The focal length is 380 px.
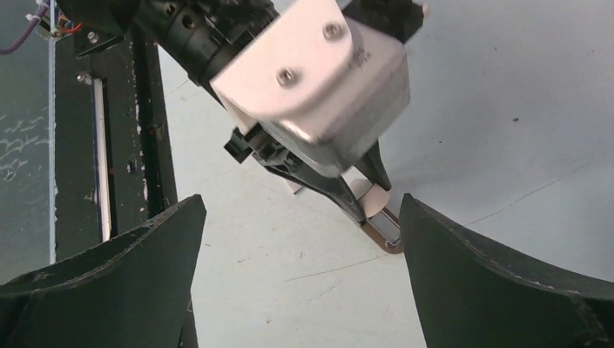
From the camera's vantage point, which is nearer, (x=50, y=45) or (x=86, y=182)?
(x=86, y=182)

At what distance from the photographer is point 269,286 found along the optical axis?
0.337 meters

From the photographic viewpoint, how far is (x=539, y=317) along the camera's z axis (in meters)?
0.063

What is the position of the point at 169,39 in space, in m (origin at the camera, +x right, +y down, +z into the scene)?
(-0.068, -0.066, 0.182)

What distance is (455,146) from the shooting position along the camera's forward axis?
32.4 cm

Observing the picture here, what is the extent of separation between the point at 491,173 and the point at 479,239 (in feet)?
0.776

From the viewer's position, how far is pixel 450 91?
0.338m

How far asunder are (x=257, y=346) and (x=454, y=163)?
231 mm

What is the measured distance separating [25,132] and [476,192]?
52.9 centimetres

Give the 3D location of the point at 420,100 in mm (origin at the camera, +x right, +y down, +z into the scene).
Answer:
(104, -67, 344)

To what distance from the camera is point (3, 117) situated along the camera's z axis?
0.491 m

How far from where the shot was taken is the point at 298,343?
318 millimetres

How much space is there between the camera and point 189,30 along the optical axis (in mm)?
175

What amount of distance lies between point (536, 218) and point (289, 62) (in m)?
0.266

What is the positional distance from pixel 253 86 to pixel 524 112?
28.4cm

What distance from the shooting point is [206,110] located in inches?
15.97

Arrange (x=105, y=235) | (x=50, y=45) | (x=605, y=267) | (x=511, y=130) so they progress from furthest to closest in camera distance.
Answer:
1. (x=50, y=45)
2. (x=105, y=235)
3. (x=511, y=130)
4. (x=605, y=267)

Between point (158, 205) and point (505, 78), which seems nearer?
point (505, 78)

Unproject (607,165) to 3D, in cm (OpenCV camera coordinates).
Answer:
(23.3, -0.7, 28.9)

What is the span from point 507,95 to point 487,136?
4.2 centimetres

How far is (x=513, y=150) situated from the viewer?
31.1 cm

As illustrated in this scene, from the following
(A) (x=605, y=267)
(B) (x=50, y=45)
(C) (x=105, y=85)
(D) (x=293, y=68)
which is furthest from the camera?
(B) (x=50, y=45)

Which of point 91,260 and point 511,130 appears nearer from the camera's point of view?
point 91,260
